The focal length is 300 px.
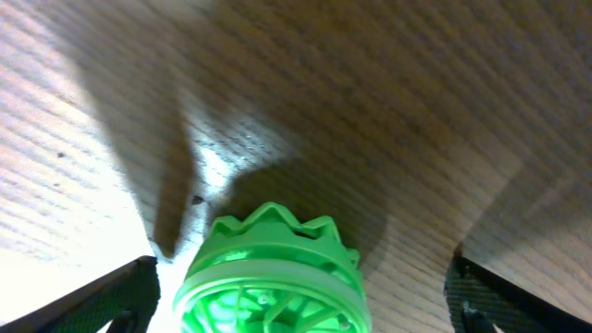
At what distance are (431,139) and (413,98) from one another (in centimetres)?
1.2

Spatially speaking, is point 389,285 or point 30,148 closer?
point 30,148

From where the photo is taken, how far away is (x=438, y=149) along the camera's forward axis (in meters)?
0.071

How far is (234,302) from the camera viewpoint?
0.077 meters

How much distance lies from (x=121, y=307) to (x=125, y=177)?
1.36 inches

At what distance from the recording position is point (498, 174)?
7.4 cm

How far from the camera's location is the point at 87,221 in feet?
0.295

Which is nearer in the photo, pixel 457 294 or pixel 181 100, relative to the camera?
pixel 181 100

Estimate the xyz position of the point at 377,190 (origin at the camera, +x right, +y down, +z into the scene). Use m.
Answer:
(0.021, 0.006, 0.079)

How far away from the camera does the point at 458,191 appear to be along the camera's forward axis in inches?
3.06

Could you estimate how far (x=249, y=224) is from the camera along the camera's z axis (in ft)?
0.265

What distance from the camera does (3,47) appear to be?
61 millimetres

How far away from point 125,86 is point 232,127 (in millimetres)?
25

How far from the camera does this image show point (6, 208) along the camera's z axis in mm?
88

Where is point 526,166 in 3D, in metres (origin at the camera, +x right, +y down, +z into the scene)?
(0.056, 0.000, 0.073)

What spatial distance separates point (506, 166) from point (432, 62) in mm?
34

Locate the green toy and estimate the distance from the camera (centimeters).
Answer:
(271, 277), 7.0 centimeters

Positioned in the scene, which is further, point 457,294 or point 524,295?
point 457,294
